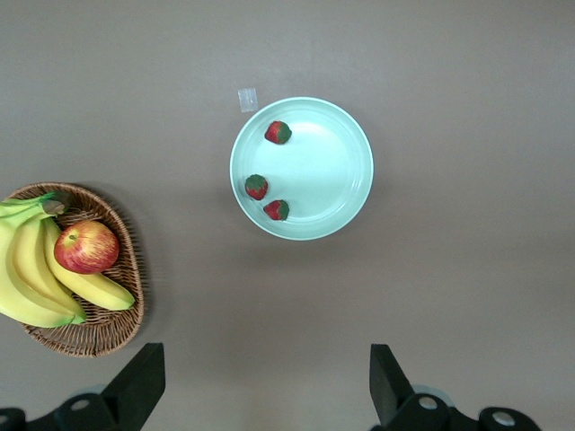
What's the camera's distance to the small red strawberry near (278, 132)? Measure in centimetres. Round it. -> Around 46 centimetres
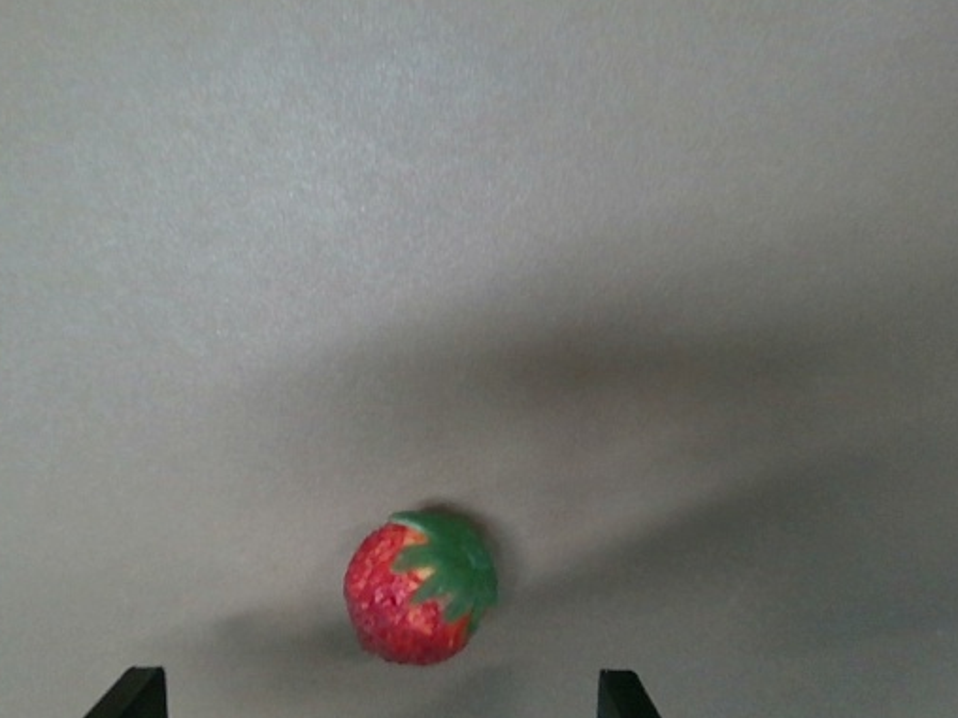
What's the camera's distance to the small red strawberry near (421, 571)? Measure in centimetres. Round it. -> Around 15 centimetres
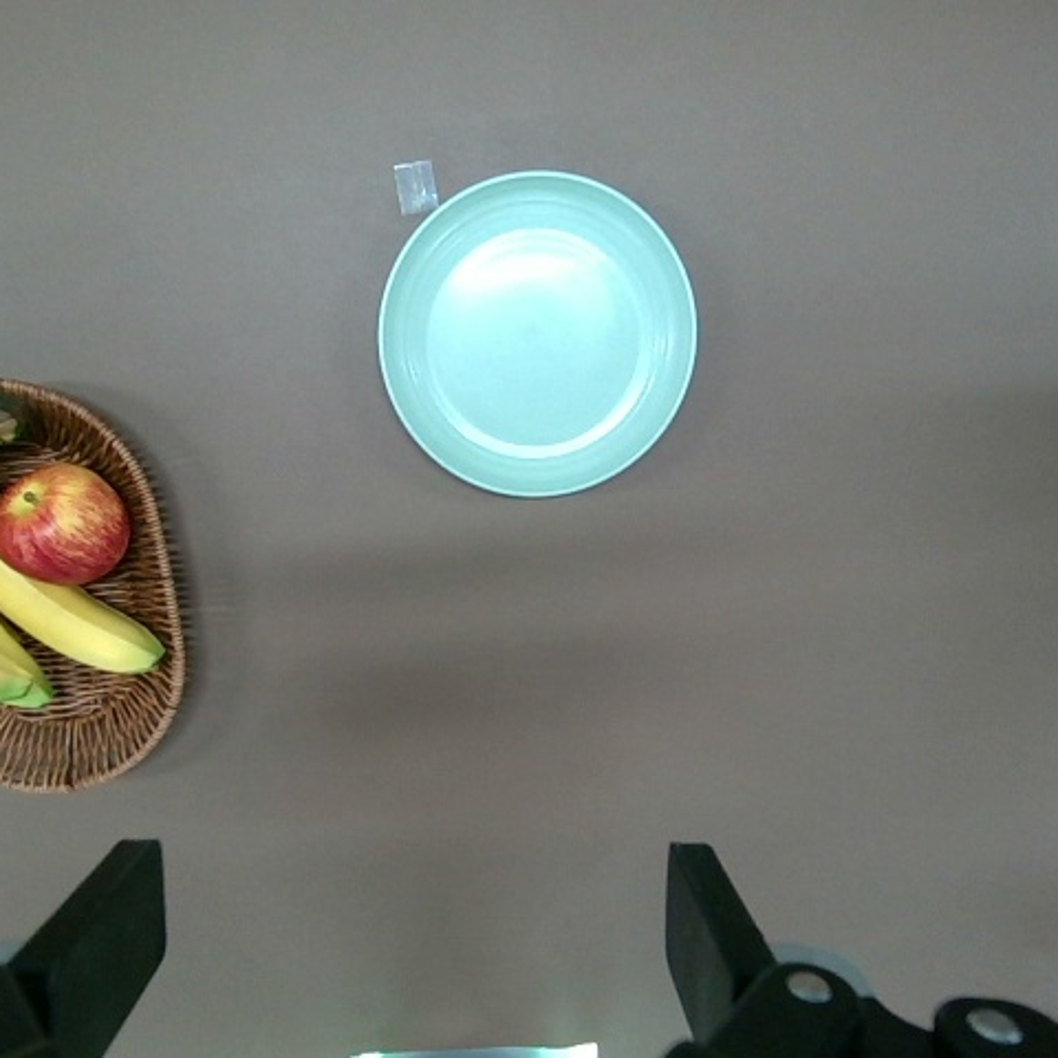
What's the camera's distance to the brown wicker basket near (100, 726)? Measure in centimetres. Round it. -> Around 59 centimetres
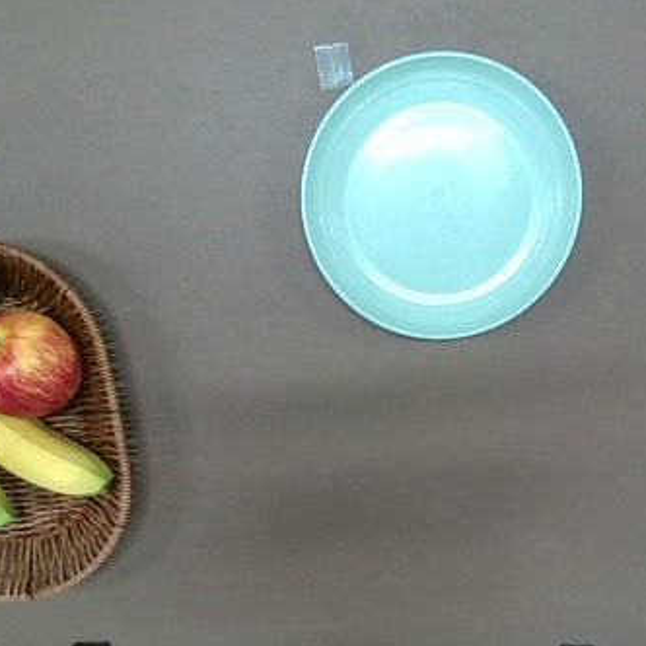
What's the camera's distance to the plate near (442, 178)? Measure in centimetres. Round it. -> Around 54 centimetres
